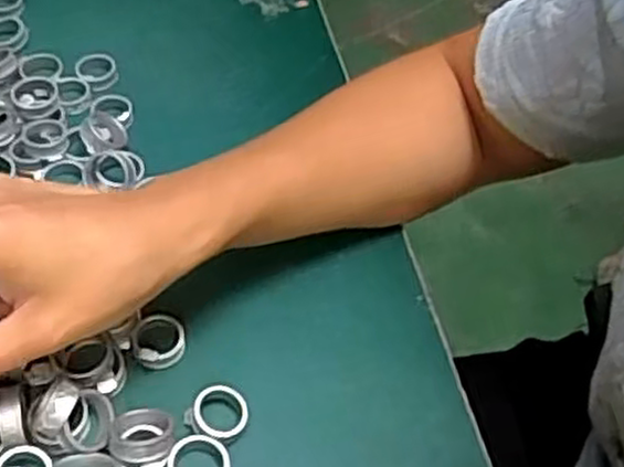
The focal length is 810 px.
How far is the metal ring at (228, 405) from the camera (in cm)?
33.9
